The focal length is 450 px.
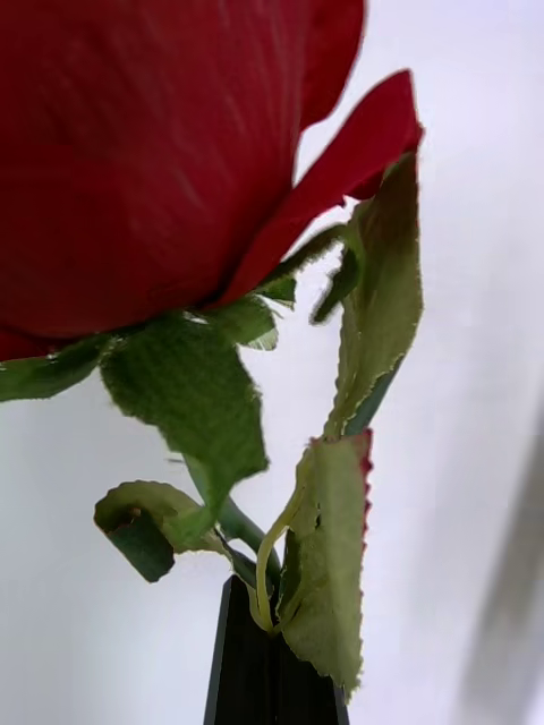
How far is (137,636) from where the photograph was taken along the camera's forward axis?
0.26 meters

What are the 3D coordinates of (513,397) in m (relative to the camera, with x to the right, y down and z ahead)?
(0.124, 0.017, 0.221)

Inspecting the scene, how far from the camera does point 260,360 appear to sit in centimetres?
21.9

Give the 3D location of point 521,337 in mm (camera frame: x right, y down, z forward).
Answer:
(123, -13, 214)

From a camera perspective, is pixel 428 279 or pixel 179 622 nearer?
pixel 428 279

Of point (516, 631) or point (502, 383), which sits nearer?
point (502, 383)

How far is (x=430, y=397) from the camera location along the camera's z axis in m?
0.22

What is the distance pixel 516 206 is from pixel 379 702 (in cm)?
29.4

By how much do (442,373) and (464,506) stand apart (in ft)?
0.25

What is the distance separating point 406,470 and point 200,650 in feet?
0.54

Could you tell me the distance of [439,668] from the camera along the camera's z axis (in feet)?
0.87

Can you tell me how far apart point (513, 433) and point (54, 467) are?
0.24 m

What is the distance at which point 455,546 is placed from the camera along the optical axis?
244mm

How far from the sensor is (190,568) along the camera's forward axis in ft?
0.82

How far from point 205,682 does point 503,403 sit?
24.1cm

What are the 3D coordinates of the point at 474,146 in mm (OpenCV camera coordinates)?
(91, -95, 193)

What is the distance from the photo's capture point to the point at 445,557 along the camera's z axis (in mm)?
246

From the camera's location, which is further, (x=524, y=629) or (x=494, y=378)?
(x=524, y=629)

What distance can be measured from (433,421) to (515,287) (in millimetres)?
75

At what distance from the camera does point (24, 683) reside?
0.27 m

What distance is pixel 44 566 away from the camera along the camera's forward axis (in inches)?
9.93
